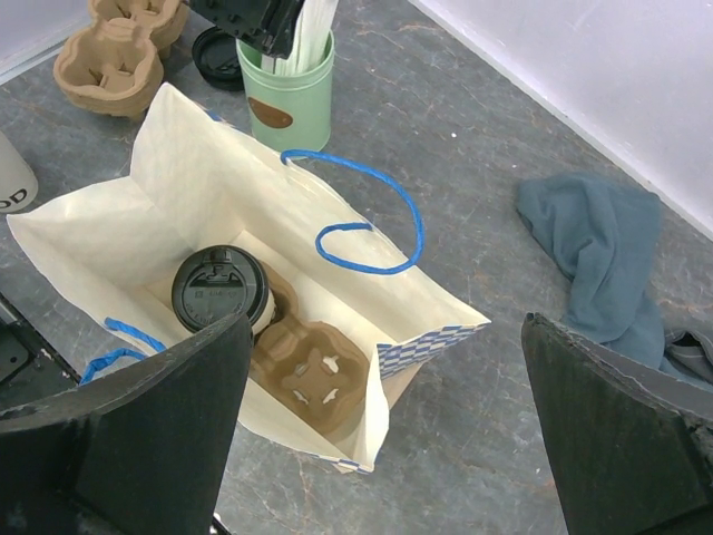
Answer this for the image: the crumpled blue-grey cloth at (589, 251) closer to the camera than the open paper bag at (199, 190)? no
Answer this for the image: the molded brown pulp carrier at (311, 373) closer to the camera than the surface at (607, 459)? no
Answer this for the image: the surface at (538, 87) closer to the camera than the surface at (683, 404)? no
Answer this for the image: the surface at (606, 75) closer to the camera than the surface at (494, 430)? no
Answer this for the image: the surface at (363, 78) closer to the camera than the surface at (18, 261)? no
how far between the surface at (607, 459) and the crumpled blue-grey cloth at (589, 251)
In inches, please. About 21.1 inches, straight-line.
